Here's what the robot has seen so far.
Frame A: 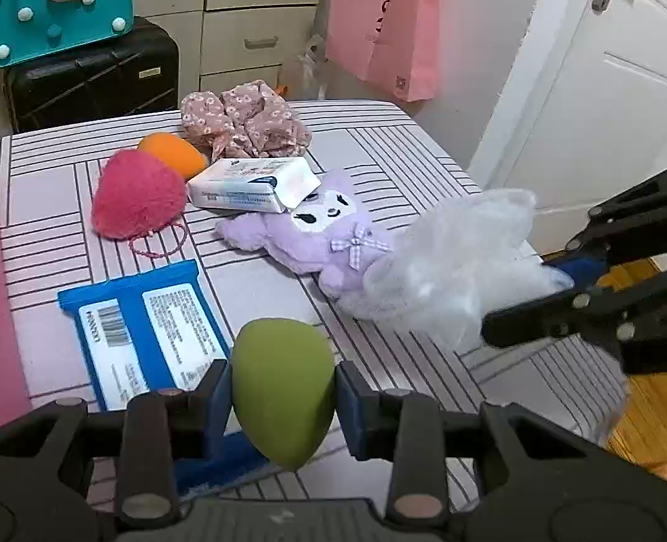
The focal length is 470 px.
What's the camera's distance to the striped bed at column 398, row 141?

434 millimetres

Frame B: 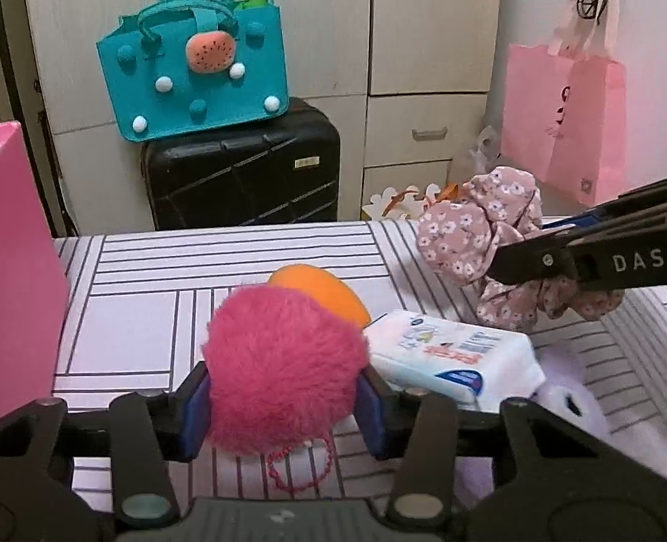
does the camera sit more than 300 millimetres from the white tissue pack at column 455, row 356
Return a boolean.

false

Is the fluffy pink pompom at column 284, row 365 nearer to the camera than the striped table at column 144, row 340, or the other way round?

the fluffy pink pompom

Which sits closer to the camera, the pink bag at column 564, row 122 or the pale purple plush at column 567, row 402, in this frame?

the pale purple plush

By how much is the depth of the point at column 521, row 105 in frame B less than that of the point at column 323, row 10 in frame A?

274 millimetres

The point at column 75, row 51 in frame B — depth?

707 millimetres

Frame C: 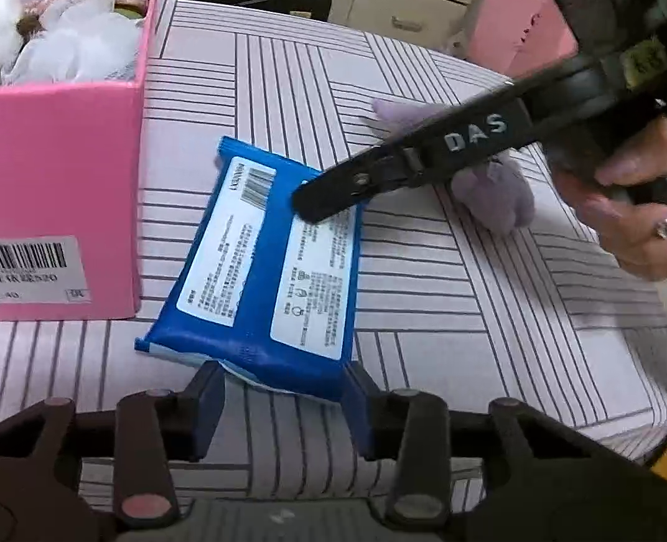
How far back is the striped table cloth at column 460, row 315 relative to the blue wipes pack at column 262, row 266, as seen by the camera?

40 millimetres

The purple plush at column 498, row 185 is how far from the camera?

259 millimetres

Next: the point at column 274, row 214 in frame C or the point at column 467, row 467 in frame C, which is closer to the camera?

the point at column 467, row 467 in frame C

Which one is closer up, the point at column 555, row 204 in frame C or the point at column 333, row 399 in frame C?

the point at column 333, row 399 in frame C

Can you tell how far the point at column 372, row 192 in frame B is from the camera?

1153 millimetres

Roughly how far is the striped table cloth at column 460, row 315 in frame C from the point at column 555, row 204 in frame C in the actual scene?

161 millimetres

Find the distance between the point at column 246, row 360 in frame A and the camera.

144 millimetres

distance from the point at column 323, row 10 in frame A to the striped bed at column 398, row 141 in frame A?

904 millimetres

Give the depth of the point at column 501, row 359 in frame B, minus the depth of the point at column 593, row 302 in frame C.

-110 millimetres

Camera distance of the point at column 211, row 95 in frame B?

693 millimetres

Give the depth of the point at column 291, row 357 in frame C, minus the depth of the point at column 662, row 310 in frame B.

-93 millimetres

